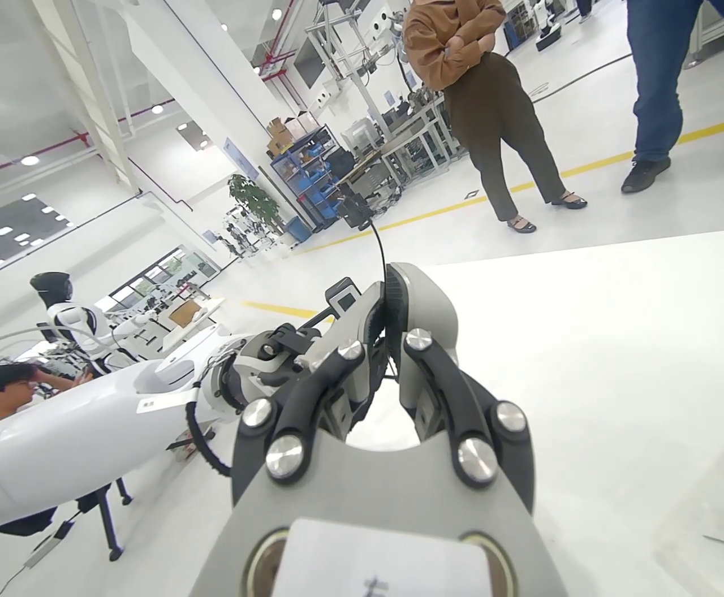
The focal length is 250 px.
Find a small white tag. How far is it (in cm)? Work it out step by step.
Position in the image: (328, 558)
Edges: (283, 557), (486, 557)
Span in pixels = 486 - 283 = 203 px
True span: about 3.6 cm
Distance = focal length * true span / span in pixels = 250 * 3.6 / 203 = 4.4 cm
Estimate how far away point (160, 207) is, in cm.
534.6
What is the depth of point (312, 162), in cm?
458.3
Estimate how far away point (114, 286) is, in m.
4.81
